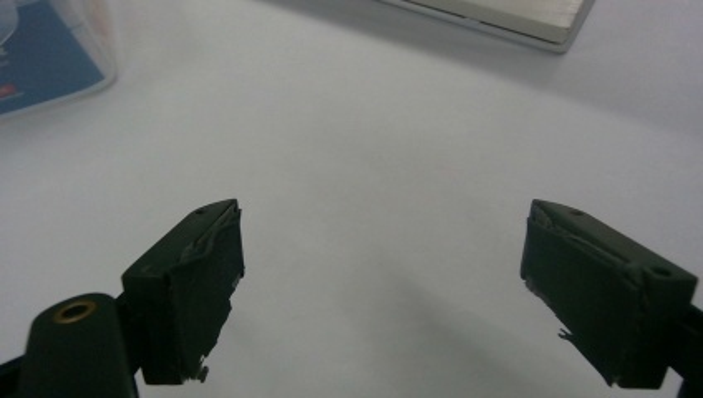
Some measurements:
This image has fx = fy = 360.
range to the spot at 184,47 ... 0.236 m
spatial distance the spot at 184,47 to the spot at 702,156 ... 0.297 m
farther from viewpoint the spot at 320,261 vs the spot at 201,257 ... the spot at 320,261
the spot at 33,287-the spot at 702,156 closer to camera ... the spot at 33,287
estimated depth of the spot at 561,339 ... 0.132 m
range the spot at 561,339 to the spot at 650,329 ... 0.079 m
